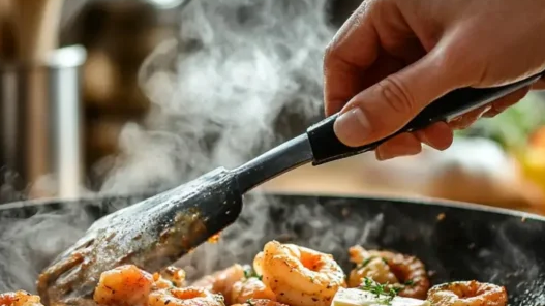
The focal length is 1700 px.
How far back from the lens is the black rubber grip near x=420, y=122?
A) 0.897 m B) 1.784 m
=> A) 0.897 m
